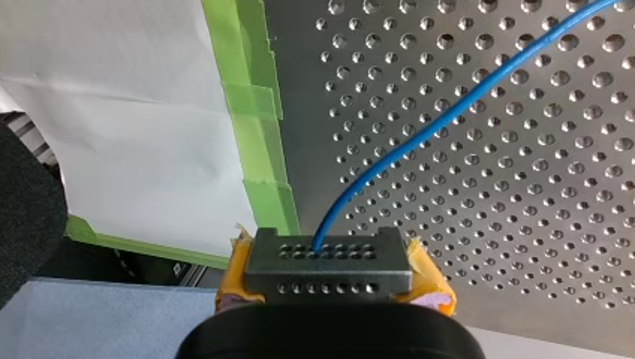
What's the distance between point (400,51) and point (292,154)?
A. 247 millimeters B. 121 millimeters C. 505 millimeters
B

Tell me how far it is between point (312,65) and point (487,20).
A. 105 millimeters B. 179 millimeters
A

Judging by depth only, is point (292,154) nearer to the viewer than point (487,20)?
A. No B. Yes
A

How far away does point (312,65) sit from the point where this was shot?
A. 172 millimeters B. 286 millimeters
B

